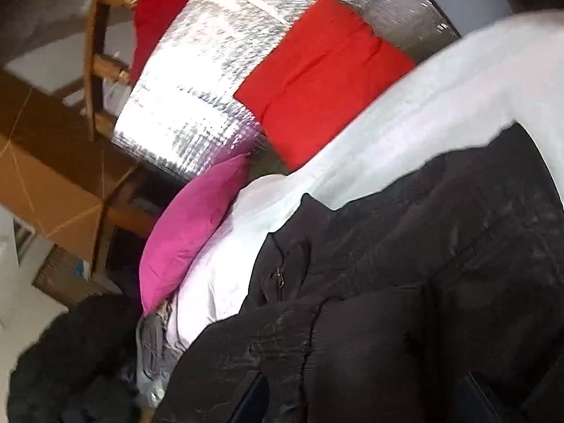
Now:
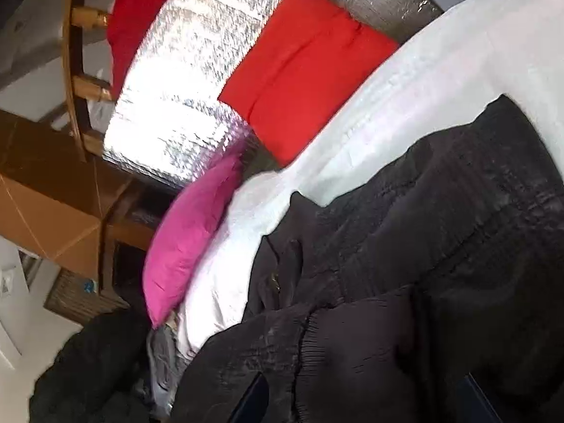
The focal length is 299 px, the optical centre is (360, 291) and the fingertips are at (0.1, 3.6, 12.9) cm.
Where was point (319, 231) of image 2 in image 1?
[330, 231]
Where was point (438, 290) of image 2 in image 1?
[447, 284]
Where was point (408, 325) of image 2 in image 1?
[418, 315]
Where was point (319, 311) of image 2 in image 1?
[331, 302]
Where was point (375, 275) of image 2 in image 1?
[388, 271]
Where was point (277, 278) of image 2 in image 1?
[282, 273]
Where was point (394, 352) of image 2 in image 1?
[404, 339]
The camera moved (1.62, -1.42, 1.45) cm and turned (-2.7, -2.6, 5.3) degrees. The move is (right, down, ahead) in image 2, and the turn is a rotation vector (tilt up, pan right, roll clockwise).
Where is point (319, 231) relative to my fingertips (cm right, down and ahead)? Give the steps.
Same point in image 1: (330, 231)
Lens distortion: small
Corrected for the turn = (330, 231) rotated by (2.7, 2.6, -5.3) degrees = (337, 219)
Parallax in x = 337 − 319 = 18 px
Pixels from centre = 337 − 360 = -23 px
Depth = (focal length × move right − pixels from centre × move ahead) / parallax = (299 × 1.62 − (-23) × 1.45) / 18 = (484.38 − (-33.35)) / 18 = 517.73 / 18 = 28.8 cm
Right of the camera ≈ -4.0 cm
Down from the camera ≈ -5.9 cm
Offset = (right, down, depth) − fingertips = (-4.0, -5.9, 28.8) − (0.1, 3.6, 12.9) = (-4.1, -9.5, 15.9) cm
Between the fingers? no
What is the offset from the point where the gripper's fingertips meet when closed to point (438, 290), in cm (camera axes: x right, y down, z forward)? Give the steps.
Same point in image 1: (447, 284)
Lens distortion: small
Corrected for the turn = (447, 284) rotated by (2.7, 2.6, -5.3) degrees = (460, 261)
Parallax in y = 261 − 290 = -29 px
Pixels from centre = 261 − 291 = -30 px
Depth = (focal length × move down − pixels from centre × move ahead) / parallax = (299 × (-1.42) − (-30) × 1.45) / (-29) = (-424.58 − (-43.5)) / (-29) = -381.08 / (-29) = 13.1 cm
Right of the camera = (x − centre x) × depth / focal length = (438 − 360) × 13.1 / 299 = 3.4 cm
Down from the camera = (y − centre y) × depth / focal length = (290 − 291) × 13.1 / 299 = 0.0 cm
Offset = (right, down, depth) − fingertips = (3.4, 0.0, 13.1) − (0.1, 3.6, 12.9) = (3.3, -3.6, 0.2) cm
Between the fingers? no
